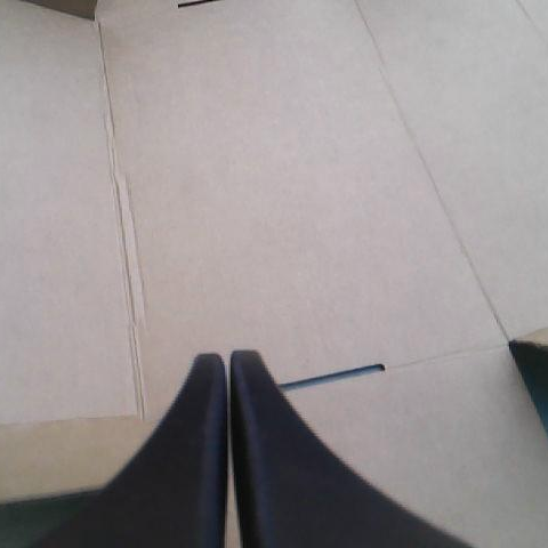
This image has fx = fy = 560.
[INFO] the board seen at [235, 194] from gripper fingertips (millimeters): 203
